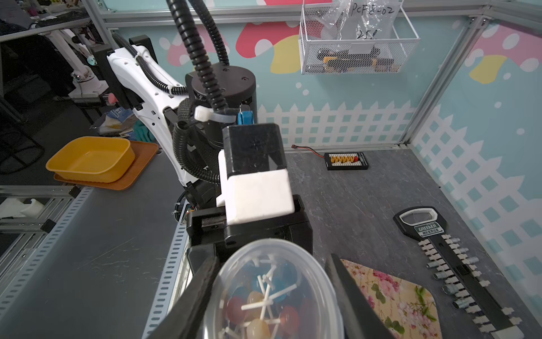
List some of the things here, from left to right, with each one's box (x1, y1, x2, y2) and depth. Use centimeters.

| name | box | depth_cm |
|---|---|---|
| yellow plastic basin | [46, 136, 135, 183] | 73.1 |
| orange tray | [54, 141, 159, 190] | 76.1 |
| white wire basket | [299, 4, 421, 74] | 45.2 |
| clear plastic bag | [317, 0, 402, 40] | 48.3 |

